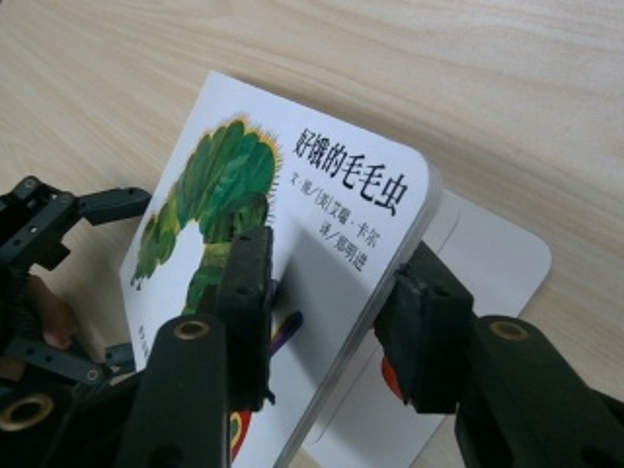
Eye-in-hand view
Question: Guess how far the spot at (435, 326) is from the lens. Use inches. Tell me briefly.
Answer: In this image, the depth of the spot at (435, 326) is roughly 3.0 inches.

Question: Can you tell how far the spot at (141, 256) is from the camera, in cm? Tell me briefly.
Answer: In this image, the depth of the spot at (141, 256) is roughly 23.1 centimetres.

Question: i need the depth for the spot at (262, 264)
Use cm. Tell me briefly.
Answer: From the viewpoint of this photo, the spot at (262, 264) is 8.6 centimetres away.

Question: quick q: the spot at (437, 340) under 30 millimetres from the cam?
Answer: No

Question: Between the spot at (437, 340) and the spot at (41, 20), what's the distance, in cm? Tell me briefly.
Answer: Taking depth into account, the spot at (437, 340) and the spot at (41, 20) are 41.5 centimetres apart.

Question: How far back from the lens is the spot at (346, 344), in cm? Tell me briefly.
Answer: The distance between the lens and the spot at (346, 344) is 8.8 centimetres.

